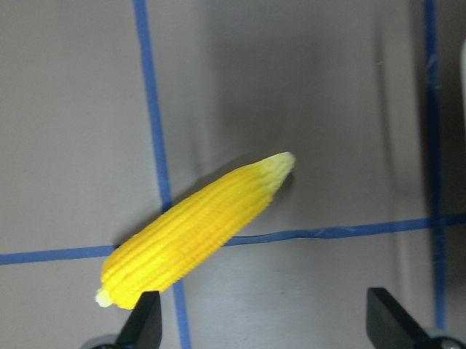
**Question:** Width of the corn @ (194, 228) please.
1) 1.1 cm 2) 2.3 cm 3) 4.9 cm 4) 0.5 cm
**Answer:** 3)

